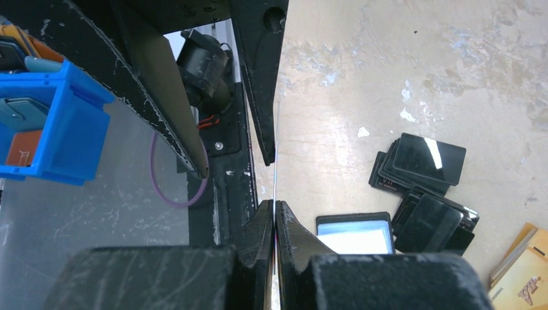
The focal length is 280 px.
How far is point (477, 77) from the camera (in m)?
0.42
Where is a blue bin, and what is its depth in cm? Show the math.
Position in the image: (65, 90)
Endpoints: (57, 72), (57, 181)
Size in the image = 181 − 72 = 109 px
Physical size ≈ 17.2 cm
Depth = focal length × physical size ÷ size in the image = 280 × 17.2 ÷ 109 = 44.2 cm
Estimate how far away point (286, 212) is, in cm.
11.8
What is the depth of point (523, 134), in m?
0.39
